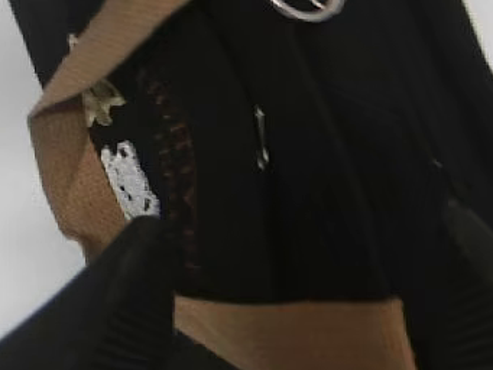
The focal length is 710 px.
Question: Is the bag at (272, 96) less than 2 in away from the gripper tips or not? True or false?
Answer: False.

